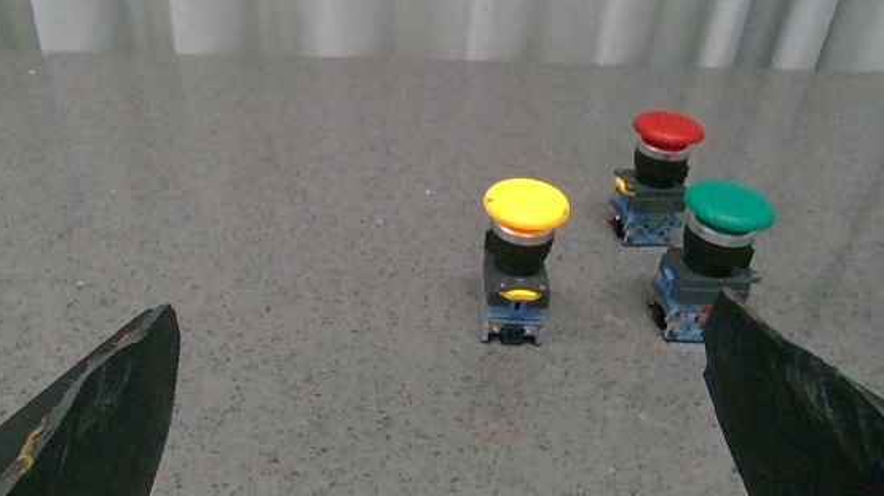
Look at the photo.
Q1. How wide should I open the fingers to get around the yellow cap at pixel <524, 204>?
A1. 0.038 metres

